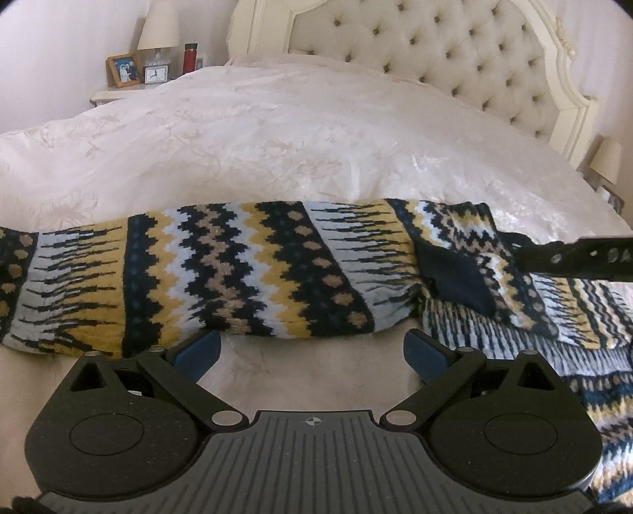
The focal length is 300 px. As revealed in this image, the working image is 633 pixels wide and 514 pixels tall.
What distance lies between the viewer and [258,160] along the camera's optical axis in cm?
30.7

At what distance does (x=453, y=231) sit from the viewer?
271 millimetres

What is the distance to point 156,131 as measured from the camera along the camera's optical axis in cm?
32.6

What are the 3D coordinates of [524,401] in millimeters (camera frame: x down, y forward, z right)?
(35, 55, 56)

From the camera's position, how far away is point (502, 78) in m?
0.85

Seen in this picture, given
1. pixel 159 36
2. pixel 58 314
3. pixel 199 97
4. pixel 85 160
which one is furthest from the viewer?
pixel 159 36

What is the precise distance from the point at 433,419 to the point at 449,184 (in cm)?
38.9

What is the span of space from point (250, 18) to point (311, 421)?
1.34m

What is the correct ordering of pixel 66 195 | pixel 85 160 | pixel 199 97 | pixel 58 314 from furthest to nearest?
pixel 199 97 → pixel 85 160 → pixel 66 195 → pixel 58 314

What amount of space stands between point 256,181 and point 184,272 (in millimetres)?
137

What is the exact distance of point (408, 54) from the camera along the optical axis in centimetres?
88.9

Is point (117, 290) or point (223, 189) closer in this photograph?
point (117, 290)

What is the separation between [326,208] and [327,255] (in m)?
0.06

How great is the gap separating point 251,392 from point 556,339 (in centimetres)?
24.8

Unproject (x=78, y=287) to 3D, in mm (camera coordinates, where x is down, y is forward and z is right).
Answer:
(12, 135, -137)

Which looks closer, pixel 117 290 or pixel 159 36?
pixel 117 290

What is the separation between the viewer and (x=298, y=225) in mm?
220

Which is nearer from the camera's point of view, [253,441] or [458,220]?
[253,441]

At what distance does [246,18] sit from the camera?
0.86 metres

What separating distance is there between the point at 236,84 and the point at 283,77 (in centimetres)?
15.6

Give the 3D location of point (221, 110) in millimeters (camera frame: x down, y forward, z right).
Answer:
(-261, 430, -149)

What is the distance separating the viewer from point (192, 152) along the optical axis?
297mm

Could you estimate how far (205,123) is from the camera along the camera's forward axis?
1.225ft
